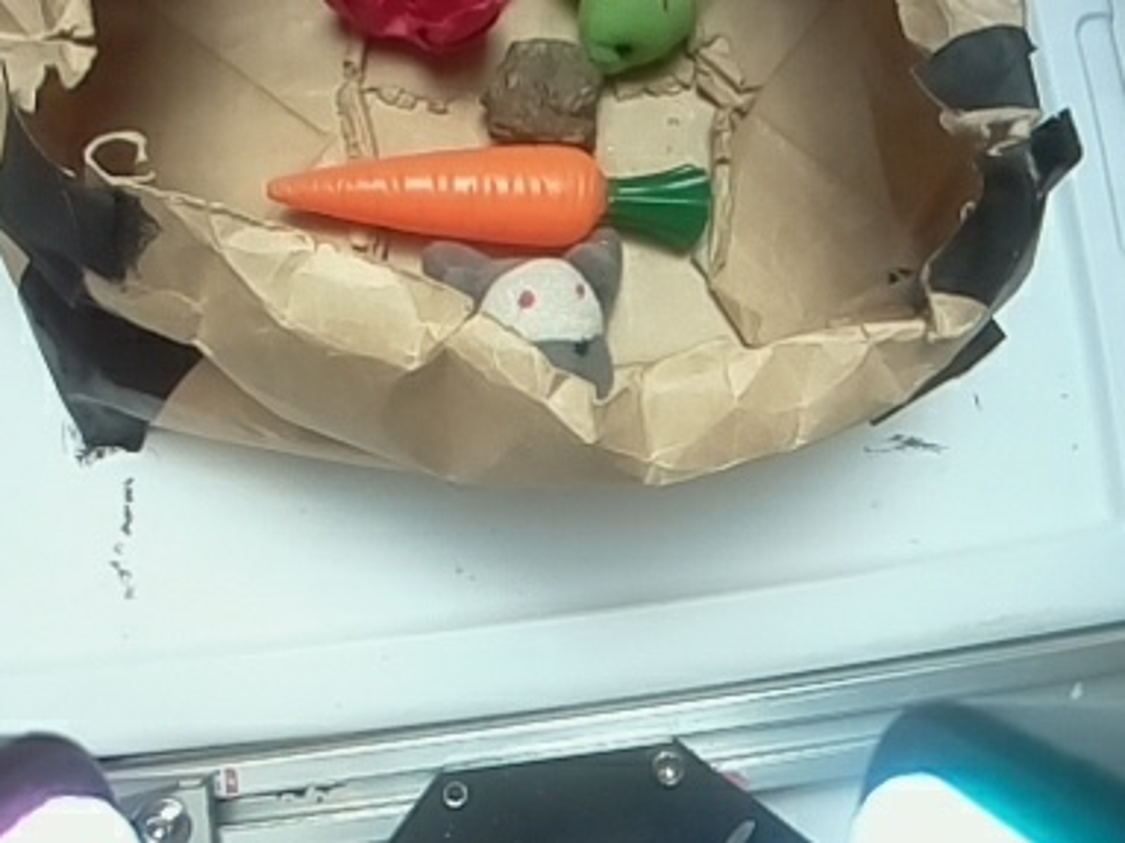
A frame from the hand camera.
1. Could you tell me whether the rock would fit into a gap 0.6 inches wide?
No.
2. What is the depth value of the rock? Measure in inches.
Approximately 11.0 inches.
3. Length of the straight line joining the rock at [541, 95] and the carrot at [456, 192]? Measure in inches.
Approximately 1.5 inches.
